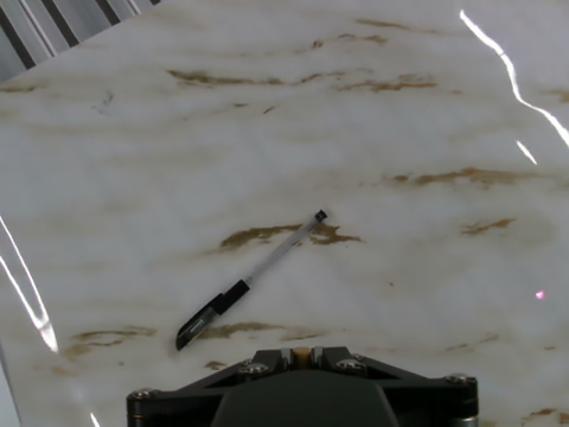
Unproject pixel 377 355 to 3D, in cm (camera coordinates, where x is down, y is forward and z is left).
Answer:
(10.6, 39.6, -6.9)

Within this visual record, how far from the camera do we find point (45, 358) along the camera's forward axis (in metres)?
0.39

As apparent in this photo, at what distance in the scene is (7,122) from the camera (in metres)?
0.44

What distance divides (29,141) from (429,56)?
0.34 metres

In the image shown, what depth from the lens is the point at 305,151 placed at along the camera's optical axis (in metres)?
0.44

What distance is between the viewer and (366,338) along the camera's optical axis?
399 millimetres

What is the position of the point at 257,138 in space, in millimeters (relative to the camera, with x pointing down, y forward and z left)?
(-62, 446, 22)

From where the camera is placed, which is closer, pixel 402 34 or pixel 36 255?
pixel 36 255

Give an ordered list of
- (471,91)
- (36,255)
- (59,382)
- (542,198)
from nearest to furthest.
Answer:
(59,382) → (36,255) → (542,198) → (471,91)

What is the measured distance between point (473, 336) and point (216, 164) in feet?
0.80

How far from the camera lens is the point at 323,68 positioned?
0.47 m

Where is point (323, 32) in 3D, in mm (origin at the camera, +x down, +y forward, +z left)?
(-160, 478, -34)

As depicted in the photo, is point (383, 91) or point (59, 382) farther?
point (383, 91)

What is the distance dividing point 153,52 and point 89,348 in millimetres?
247

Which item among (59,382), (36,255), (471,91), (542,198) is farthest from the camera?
(471,91)

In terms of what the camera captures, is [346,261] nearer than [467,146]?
Yes

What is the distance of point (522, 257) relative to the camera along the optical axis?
421 millimetres

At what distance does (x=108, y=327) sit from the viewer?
39.5 cm

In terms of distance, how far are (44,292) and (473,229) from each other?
1.092 feet

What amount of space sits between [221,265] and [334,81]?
0.613 feet

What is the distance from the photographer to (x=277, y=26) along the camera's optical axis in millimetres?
478

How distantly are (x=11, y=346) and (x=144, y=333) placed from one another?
0.09 meters

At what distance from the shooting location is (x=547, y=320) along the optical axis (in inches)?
16.00
